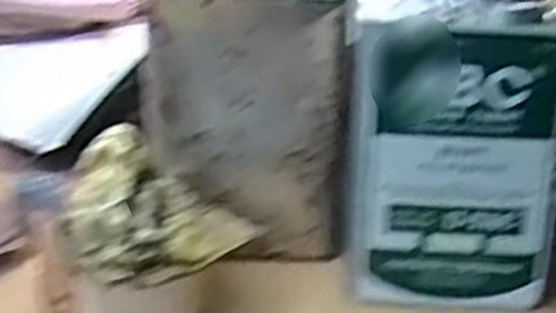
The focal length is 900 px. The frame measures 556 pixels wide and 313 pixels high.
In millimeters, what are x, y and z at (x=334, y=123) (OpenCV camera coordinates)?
(44, -26, 711)

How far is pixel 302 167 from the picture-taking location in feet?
2.360

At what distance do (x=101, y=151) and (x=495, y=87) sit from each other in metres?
0.274

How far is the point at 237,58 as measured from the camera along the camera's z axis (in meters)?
0.684

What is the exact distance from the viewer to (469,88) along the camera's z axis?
2.042 feet

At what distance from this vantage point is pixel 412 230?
674 millimetres

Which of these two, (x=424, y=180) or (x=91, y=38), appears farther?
(x=91, y=38)

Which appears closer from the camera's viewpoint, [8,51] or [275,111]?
[275,111]

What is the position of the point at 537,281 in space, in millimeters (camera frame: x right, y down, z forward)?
(200, 97, 689)

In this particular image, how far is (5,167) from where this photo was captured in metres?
0.871

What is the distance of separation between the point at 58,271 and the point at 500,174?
1.021 feet

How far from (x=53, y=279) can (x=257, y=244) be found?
0.696ft

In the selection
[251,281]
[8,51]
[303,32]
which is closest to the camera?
[303,32]

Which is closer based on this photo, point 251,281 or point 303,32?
point 303,32

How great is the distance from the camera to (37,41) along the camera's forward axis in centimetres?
111.3

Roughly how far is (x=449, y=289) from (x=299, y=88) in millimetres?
193

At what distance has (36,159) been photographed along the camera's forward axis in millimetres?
866

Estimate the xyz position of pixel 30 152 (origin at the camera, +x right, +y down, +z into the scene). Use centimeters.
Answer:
(-23.8, -0.4, 88.5)

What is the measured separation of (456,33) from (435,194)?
0.122 meters

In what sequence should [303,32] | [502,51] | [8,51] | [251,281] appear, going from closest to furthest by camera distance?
1. [502,51]
2. [303,32]
3. [251,281]
4. [8,51]

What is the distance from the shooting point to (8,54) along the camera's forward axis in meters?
1.082

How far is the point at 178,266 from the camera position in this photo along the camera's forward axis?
2.039 feet

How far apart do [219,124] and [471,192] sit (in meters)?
0.202
